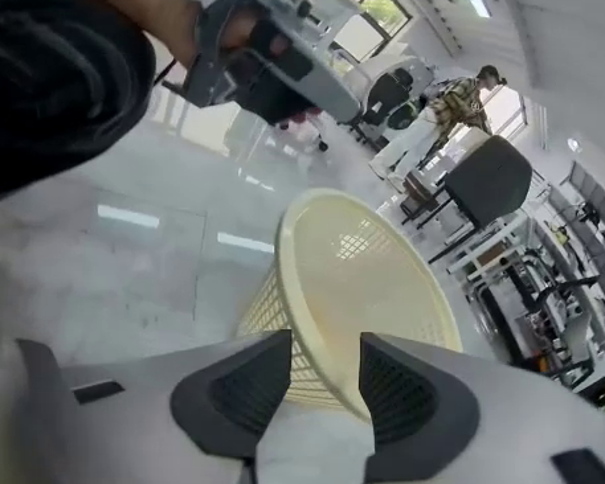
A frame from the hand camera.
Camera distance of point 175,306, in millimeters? 300
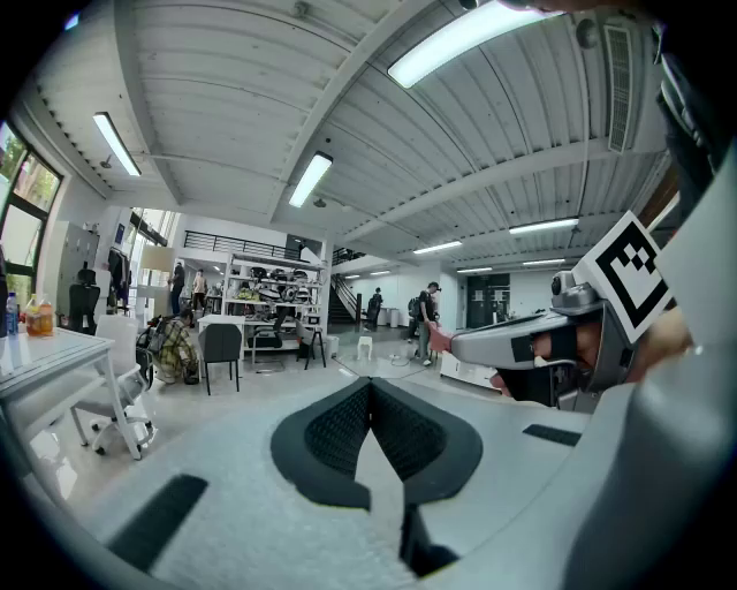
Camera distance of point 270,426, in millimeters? 1150
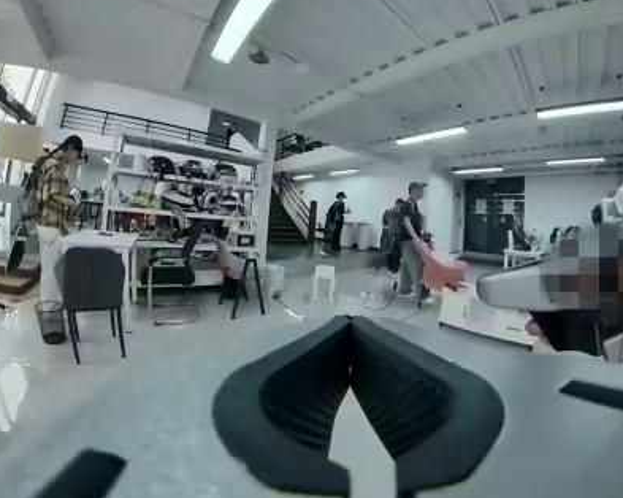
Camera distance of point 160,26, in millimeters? 1640
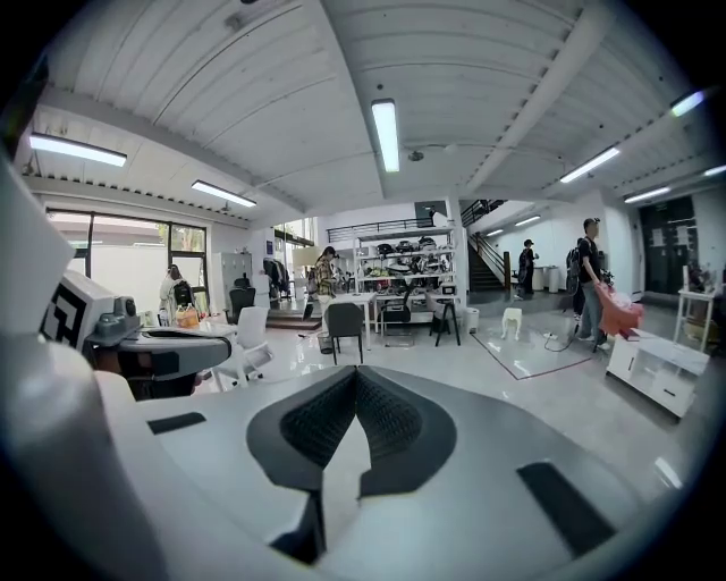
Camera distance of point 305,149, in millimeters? 1948
